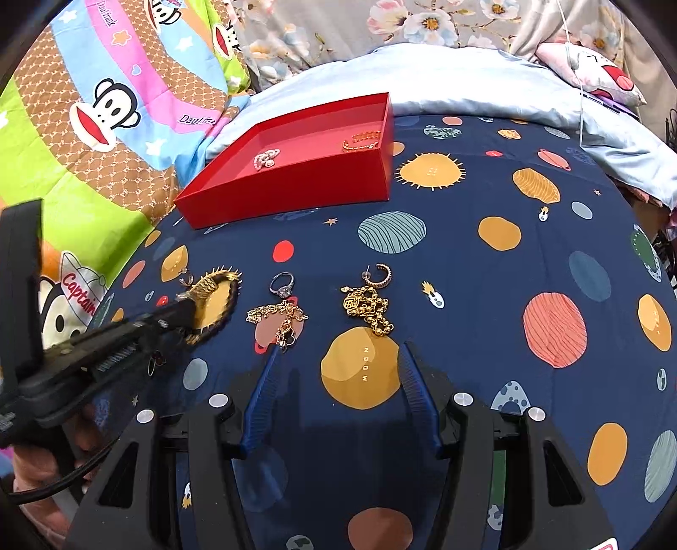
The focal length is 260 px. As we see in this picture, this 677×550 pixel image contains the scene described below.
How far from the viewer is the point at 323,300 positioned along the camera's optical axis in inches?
6.71

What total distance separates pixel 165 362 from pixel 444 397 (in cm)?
20.4

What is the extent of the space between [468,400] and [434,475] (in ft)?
0.17

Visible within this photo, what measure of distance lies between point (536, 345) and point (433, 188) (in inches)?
6.19

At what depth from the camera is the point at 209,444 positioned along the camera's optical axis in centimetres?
5.5

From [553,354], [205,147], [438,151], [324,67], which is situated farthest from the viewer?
[324,67]

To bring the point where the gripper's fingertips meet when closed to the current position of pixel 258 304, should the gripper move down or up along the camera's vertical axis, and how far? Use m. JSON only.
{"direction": "up", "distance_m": 0.022}

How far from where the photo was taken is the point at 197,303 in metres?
0.20

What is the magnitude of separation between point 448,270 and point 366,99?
1.080 feet

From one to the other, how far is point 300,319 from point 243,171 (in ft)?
1.01

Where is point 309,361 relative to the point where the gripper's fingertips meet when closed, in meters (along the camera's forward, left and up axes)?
(0.017, 0.019, -0.008)

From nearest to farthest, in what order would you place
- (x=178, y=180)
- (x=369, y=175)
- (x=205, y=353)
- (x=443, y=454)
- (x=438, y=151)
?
1. (x=443, y=454)
2. (x=205, y=353)
3. (x=369, y=175)
4. (x=438, y=151)
5. (x=178, y=180)

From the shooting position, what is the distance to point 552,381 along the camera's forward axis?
0.315ft

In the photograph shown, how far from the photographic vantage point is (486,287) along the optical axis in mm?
142

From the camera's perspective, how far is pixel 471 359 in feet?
0.39

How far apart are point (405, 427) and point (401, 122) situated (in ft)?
1.28

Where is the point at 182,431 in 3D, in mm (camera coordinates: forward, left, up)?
(63, 51, -47)

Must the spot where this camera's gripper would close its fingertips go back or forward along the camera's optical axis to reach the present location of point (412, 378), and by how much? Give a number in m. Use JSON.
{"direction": "back", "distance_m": 0.034}

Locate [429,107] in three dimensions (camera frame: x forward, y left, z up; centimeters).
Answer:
(32.0, -13.8, 27.4)

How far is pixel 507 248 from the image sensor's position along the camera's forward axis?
154 mm

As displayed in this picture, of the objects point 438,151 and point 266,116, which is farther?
point 266,116

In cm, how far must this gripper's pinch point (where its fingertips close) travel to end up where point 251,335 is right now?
7.3

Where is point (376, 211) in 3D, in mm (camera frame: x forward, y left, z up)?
(208, -30, 60)

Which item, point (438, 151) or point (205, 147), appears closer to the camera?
point (438, 151)

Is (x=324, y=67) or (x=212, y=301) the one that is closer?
(x=212, y=301)

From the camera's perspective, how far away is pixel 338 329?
0.507ft

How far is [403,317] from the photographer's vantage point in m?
0.15
